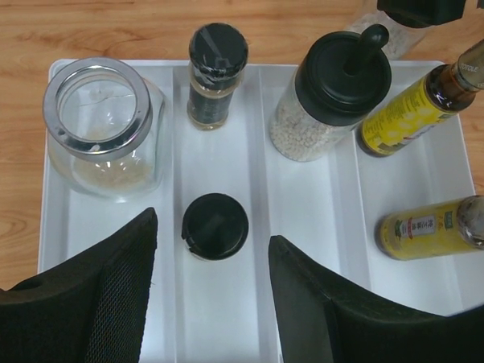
1. What's the minimum gripper opening that fits around the round black-capped bottle seen at (218,47)?
A: 7.7 centimeters B: 3.7 centimeters
B
2. I'm wondering how far the round black-capped bottle seen at (218,47) is from the white divided tray seen at (317,201).
A: 17.2 centimeters B: 31.3 centimeters C: 9.4 centimeters D: 5.2 centimeters
A
3. Is it the white divided tray or the round black-capped bottle seen at (218,47) that's closer to the camera?
A: the white divided tray B: the round black-capped bottle
B
